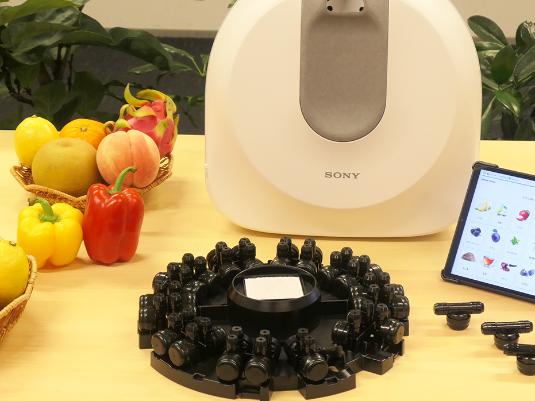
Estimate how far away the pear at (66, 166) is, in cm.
169.3
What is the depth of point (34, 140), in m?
1.72
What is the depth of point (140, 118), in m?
1.75
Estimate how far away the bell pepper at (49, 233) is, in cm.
152.8
